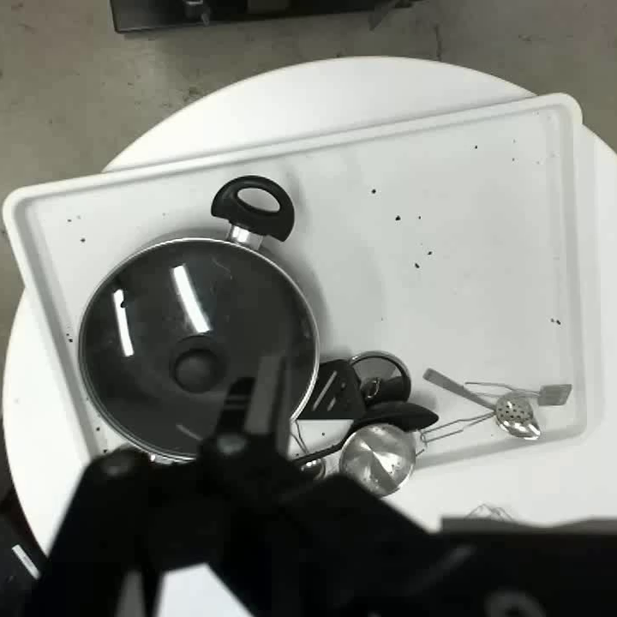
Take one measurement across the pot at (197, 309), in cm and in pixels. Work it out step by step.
Actual size ≈ 25.1 cm
Edges: (81, 373), (296, 284)
Apparent size = √((296 - 81)² + (373 - 284)²) = 233 px
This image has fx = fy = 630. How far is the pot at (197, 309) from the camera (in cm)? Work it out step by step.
Distance from the camera = focal length × actual size / apparent size = 630 × 25.1 / 233 = 67.9 cm
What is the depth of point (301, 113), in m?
0.700
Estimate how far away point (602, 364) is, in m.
0.769
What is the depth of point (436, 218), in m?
0.745
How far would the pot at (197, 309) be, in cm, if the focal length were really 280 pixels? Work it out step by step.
Distance from the camera = focal length × actual size / apparent size = 280 × 25.1 / 233 = 30.2 cm
